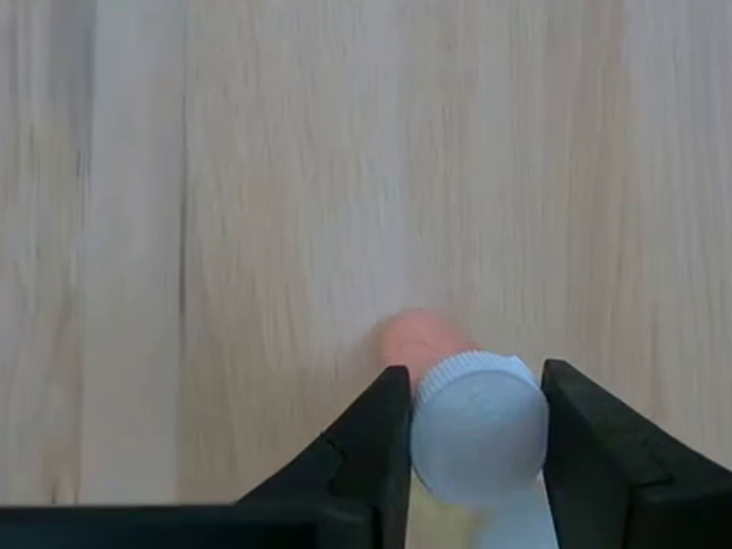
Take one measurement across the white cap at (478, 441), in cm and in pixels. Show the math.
Actual size ~ 2.7 cm
Endpoints: (472, 506), (487, 352)
Apparent size = sqrt((487 - 472)**2 + (506 - 352)**2) = 155 px
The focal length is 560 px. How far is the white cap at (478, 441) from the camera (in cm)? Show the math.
Depth = focal length * actual size / apparent size = 560 * 2.7 / 155 = 9.8 cm
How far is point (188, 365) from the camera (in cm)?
14.8
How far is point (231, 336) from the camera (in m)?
0.151
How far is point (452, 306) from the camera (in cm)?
17.0
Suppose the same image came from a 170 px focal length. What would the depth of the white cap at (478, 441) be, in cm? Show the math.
Depth = focal length * actual size / apparent size = 170 * 2.7 / 155 = 3.0 cm
